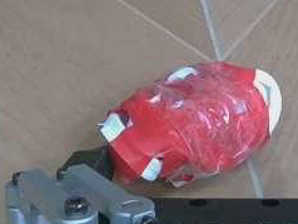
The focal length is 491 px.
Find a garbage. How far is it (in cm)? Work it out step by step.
Pixel: (194, 119)
Opposite edges: (173, 72), (216, 175)
Size in the image = sqrt((216 - 173)^2 + (175 - 72)^2) = 112 px
Physical size: about 4.7 cm
Distance = focal length * physical size / size in the image = 491 * 4.7 / 112 = 20.6 cm
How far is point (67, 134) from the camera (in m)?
0.226
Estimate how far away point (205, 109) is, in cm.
19.8
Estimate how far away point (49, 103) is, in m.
0.234
